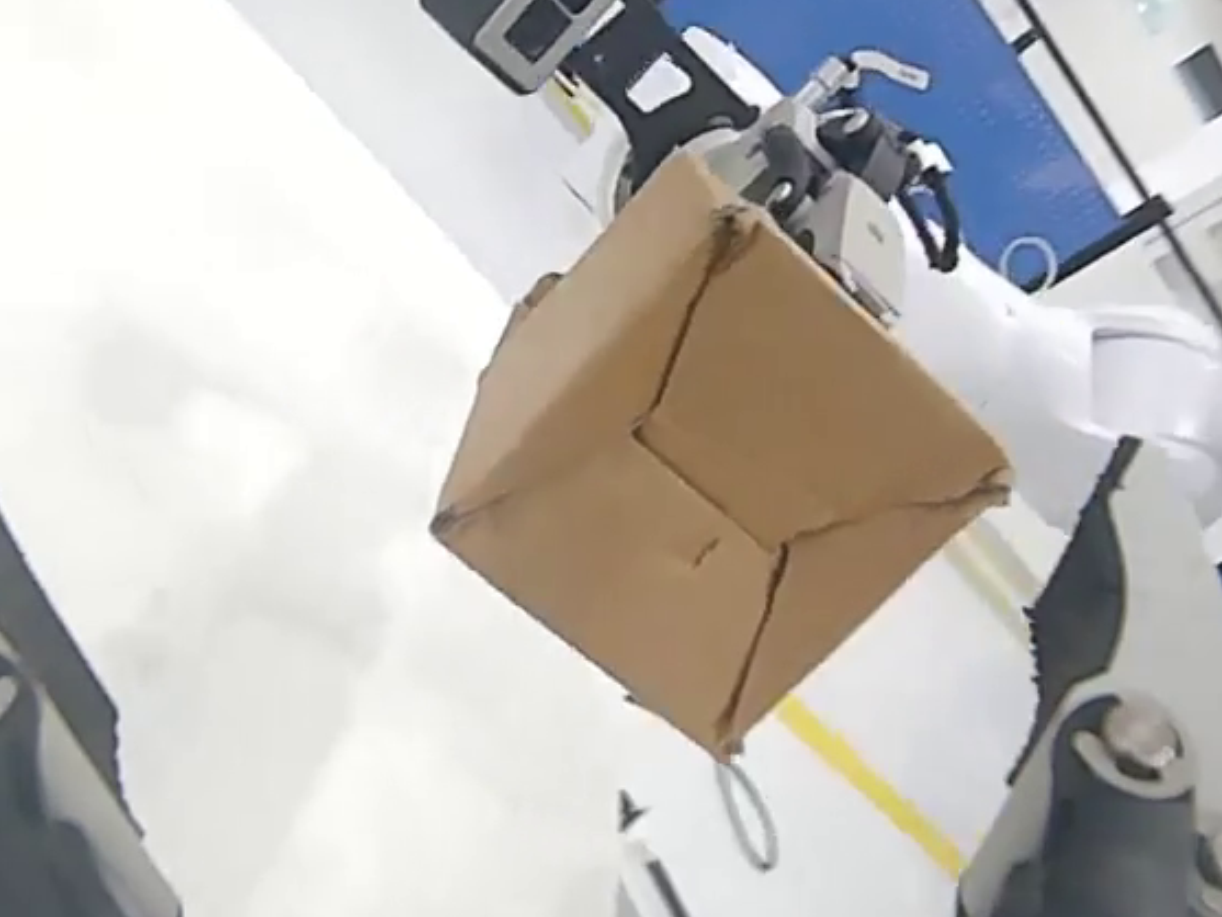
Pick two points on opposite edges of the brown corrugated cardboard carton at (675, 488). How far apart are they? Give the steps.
Real span ≈ 8.5 cm
Endpoints: (544, 622), (856, 305)
Span in pixels = √((856 - 544)² + (622 - 305)²) = 445 px
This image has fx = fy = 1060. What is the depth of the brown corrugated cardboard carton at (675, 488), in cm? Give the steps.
Depth = focal length · real span / span in pixels = 1060 · 8.5 / 445 = 20.2 cm
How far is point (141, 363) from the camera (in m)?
0.423
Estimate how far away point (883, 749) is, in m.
2.351
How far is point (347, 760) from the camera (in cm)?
40.1
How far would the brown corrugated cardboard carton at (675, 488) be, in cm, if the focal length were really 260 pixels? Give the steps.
Depth = focal length · real span / span in pixels = 260 · 8.5 / 445 = 5.0 cm
